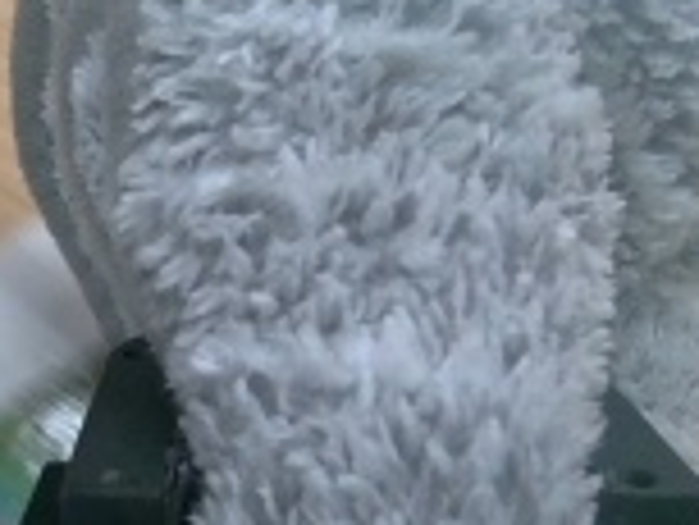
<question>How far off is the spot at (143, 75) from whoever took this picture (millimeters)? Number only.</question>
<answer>80</answer>
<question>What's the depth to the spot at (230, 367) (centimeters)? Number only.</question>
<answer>7.3</answer>
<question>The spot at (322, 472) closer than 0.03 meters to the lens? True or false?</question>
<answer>false</answer>
